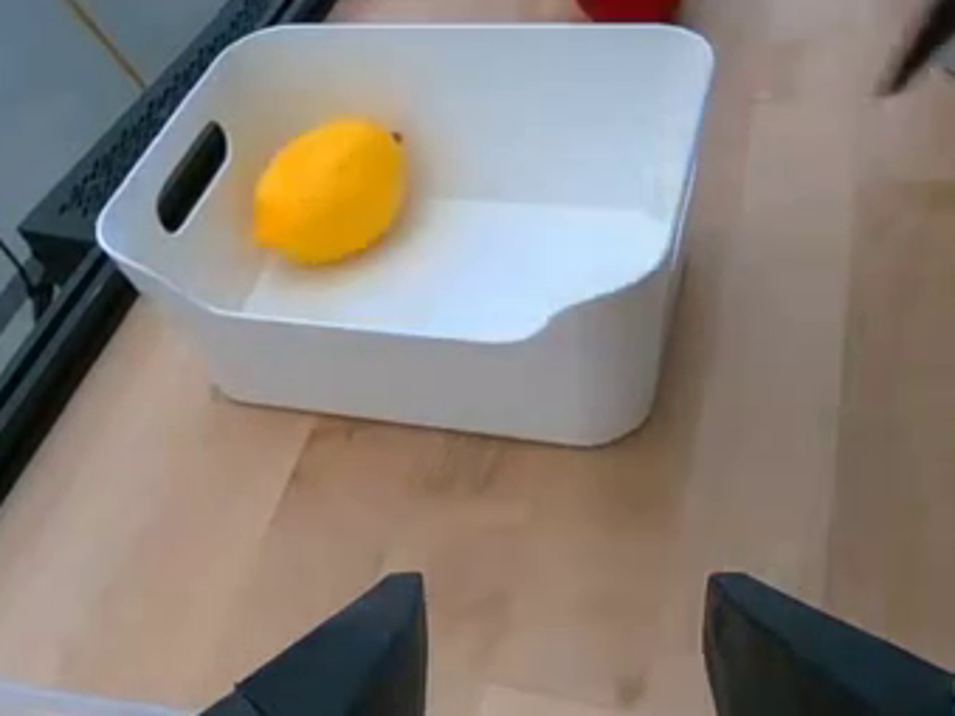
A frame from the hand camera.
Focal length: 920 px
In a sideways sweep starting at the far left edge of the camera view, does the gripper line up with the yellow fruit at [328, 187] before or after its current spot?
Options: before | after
before
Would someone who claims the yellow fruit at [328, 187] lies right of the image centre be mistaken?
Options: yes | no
yes
